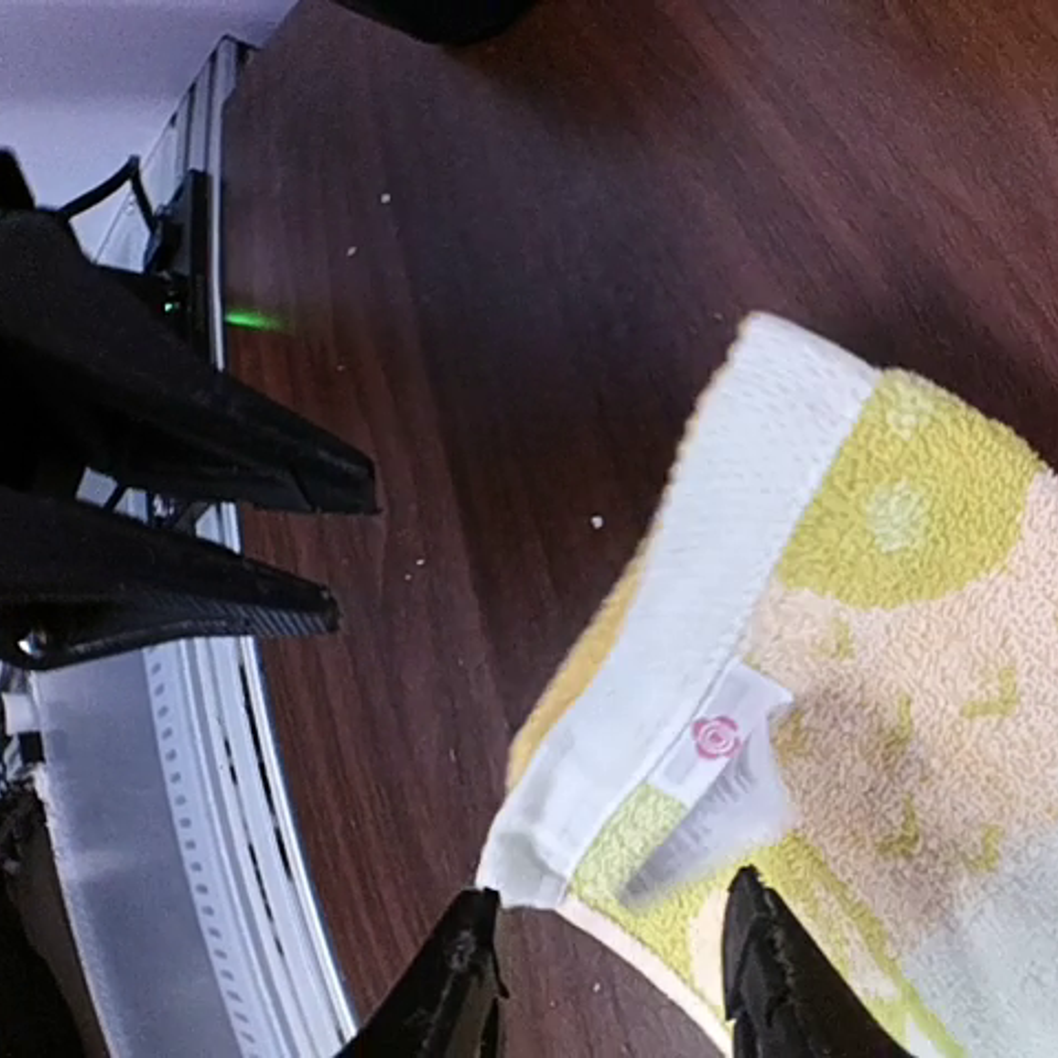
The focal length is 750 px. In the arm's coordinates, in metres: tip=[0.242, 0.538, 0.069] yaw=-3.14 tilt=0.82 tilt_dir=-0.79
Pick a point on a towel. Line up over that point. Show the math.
Towel: at (1030, 743)
Where the gripper would land: (735, 859)
Gap right in the image ≈ 0.049 m
Gap up in the image ≈ 0.022 m
Image right, in the arm's axes = (cos(yaw), sin(yaw)) = (cos(-3.14), sin(-3.14)) = (-1.000, -0.002)
Image up, in the arm's axes = (-sin(yaw), cos(yaw)) = (0.002, -1.000)
Move = gap right * image right + gap up * image up = 0.049 * (-1.000, -0.002) + 0.022 * (0.002, -1.000) = (-0.049, -0.022) m
Goal = tip + move = (0.242, 0.538) + (-0.049, -0.022) = (0.193, 0.516) m
Length of the move = sqrt((-0.049)^2 + (-0.022)^2) = 0.054 m
Lined up already (within 0.02 m)? 0.054 >= 0.02, so no
